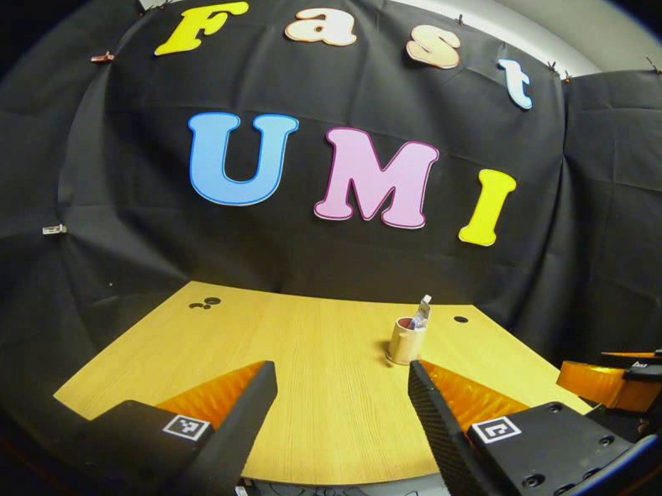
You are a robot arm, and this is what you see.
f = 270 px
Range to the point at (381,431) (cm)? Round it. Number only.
35

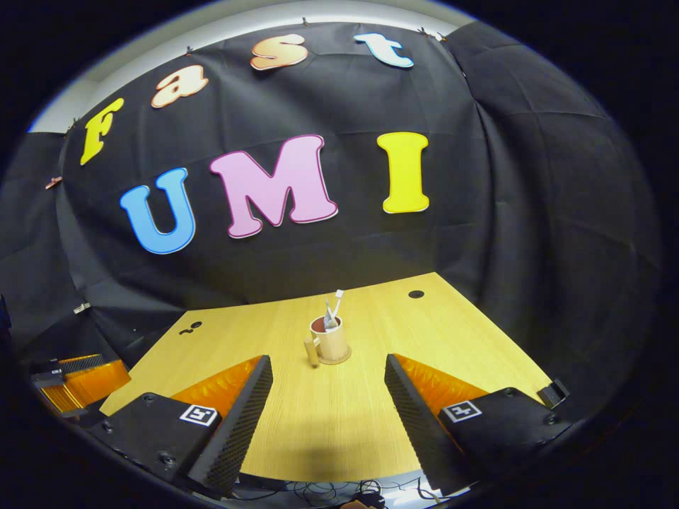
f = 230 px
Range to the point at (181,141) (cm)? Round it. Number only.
53

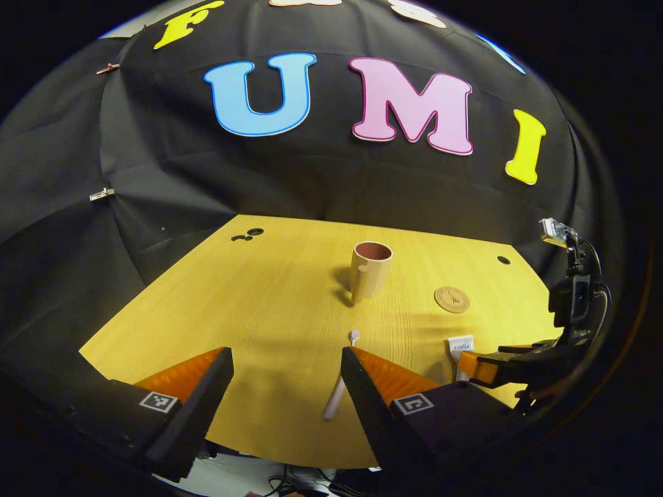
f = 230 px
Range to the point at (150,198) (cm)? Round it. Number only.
54

